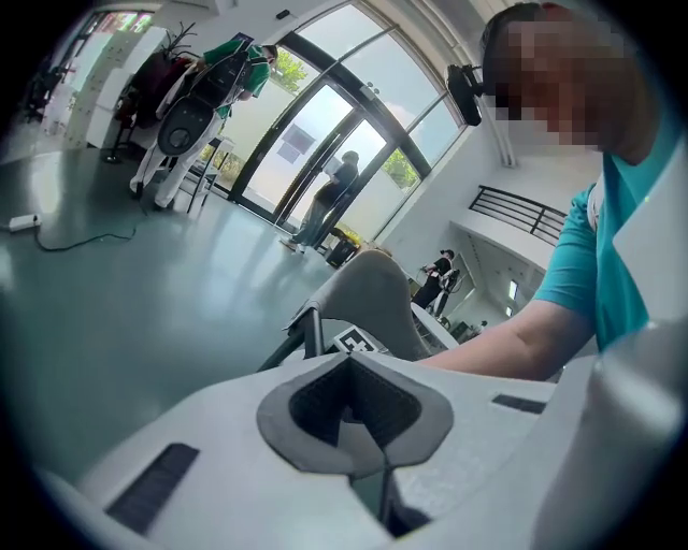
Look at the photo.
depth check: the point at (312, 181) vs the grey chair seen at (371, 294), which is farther point at (312, 181)
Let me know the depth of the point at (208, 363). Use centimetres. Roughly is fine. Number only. 54
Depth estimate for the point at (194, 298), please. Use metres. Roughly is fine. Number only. 0.71
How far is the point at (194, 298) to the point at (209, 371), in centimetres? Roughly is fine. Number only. 43
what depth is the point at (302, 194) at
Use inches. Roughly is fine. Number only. 94
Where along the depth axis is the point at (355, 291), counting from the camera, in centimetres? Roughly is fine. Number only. 51
